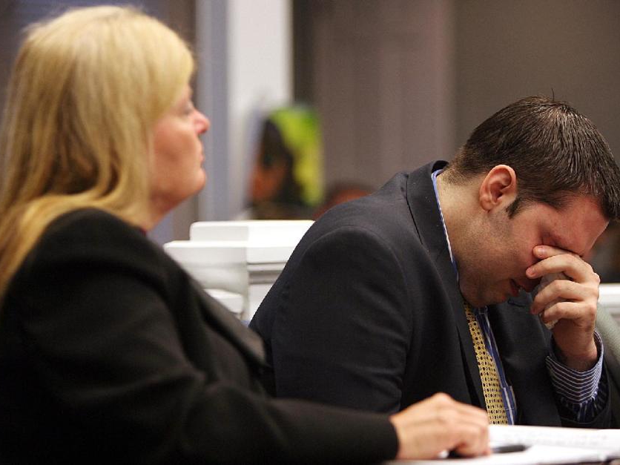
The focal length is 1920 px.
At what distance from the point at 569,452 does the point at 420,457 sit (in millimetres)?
210

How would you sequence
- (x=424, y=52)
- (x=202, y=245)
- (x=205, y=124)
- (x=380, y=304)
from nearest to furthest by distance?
(x=205, y=124) < (x=380, y=304) < (x=202, y=245) < (x=424, y=52)

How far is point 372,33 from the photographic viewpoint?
1119 cm

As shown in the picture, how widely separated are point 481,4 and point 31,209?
1000cm

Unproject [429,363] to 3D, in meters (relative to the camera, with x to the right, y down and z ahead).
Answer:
(0.19, 0.21, 3.11)

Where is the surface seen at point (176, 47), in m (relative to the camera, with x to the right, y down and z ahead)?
(-0.16, -0.22, 2.29)

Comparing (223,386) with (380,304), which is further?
(380,304)

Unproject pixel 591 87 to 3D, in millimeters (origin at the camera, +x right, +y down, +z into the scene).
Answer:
(1766, -907, 12035)

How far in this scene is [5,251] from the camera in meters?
2.04

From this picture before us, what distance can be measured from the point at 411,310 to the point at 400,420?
875mm

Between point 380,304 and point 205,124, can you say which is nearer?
point 205,124

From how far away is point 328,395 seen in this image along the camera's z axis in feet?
9.18

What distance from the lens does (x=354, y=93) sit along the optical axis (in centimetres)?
1131

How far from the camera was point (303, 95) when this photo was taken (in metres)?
11.3

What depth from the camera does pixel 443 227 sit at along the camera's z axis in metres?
3.36

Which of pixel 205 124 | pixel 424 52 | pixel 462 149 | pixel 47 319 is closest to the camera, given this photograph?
pixel 47 319

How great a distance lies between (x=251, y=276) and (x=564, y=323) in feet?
2.49

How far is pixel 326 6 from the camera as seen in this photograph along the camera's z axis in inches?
440

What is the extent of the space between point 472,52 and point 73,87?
9.80 metres

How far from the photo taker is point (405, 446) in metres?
2.08

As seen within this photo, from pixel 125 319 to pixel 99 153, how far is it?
0.28 m

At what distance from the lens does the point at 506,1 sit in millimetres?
11945
